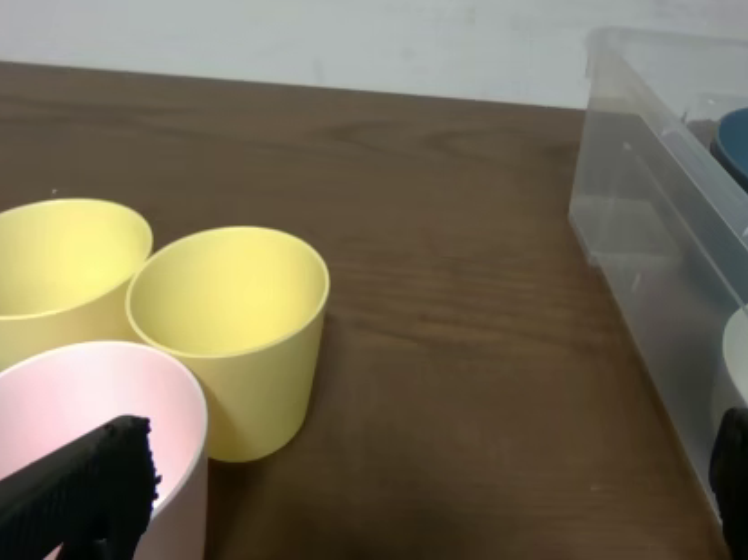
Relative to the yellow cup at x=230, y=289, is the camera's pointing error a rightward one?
yes

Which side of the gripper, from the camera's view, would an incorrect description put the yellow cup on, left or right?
right

